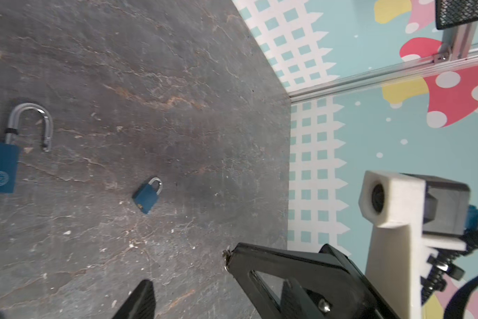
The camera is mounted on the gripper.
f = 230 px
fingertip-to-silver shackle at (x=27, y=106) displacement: Left: 15.6 cm, up: 3.7 cm, forward: 13.4 cm.
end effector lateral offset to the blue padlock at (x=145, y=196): Left: 8.1 cm.
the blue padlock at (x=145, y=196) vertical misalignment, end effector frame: Down: 7.4 cm.
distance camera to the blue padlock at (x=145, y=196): 27.9 cm.
